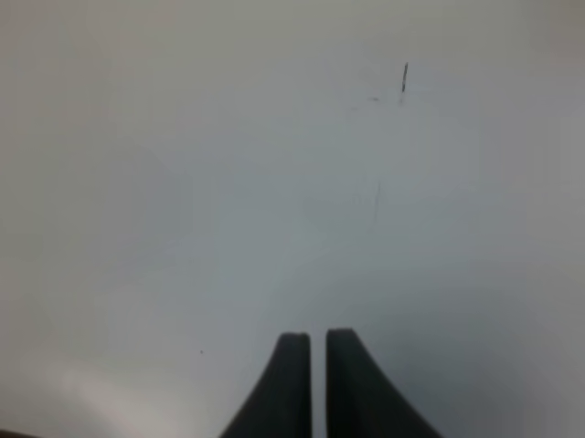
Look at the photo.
* **less depth (the surface at 14,400 vs the surface at 341,390):** the surface at 341,390
* **the surface at 67,327 distance to camera:** 30.9 cm
* **estimated 3D distance, the surface at 341,390 to the surface at 303,182:** 25.9 cm
* **the surface at 303,182 camera distance:** 34.6 cm
* **the surface at 226,158 distance to camera:** 34.7 cm
* **the surface at 475,198 range from camera:** 35.0 cm
* **the surface at 406,32 observed depth:** 38.6 cm
